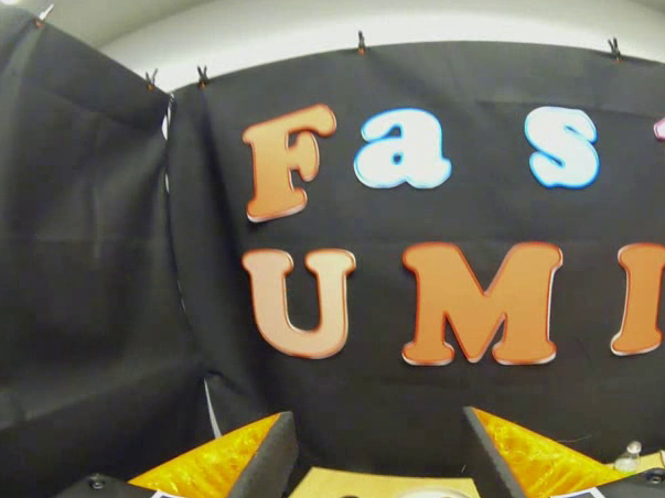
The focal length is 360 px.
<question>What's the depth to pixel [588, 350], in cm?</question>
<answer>Somewhere near 64.6 cm.</answer>
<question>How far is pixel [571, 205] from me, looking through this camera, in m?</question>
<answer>It's about 0.686 m away.</answer>
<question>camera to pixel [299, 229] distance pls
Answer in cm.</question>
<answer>Looks like 90.4 cm.</answer>
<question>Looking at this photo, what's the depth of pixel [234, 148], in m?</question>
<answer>Maybe 0.989 m.</answer>
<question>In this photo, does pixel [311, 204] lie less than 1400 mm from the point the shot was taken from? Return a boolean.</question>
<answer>True</answer>
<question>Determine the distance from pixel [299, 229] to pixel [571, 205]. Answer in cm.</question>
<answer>Around 68.1 cm, point to point.</answer>
